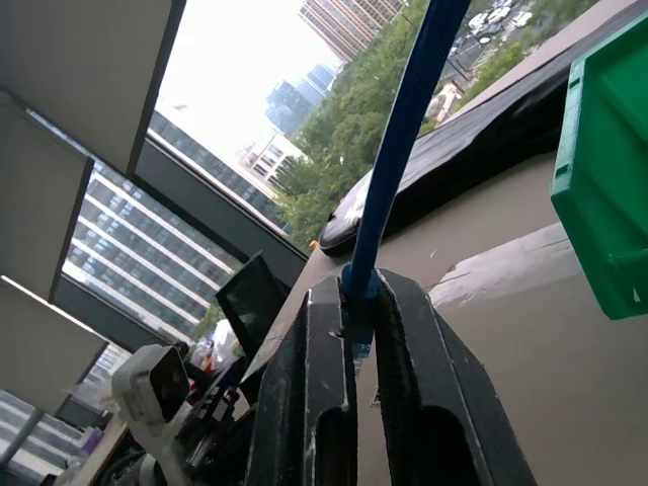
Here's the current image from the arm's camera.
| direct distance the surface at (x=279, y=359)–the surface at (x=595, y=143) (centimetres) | 20.9 |
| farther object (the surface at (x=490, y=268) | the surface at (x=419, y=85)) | surface at (x=490, y=268) |
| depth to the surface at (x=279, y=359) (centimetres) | 7.0 |
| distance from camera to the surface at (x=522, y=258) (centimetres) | 30.0 |
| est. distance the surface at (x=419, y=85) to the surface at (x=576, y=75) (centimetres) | 22.7 |
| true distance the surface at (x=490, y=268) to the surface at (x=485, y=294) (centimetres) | 2.6 |
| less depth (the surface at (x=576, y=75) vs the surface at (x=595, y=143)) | surface at (x=595, y=143) |
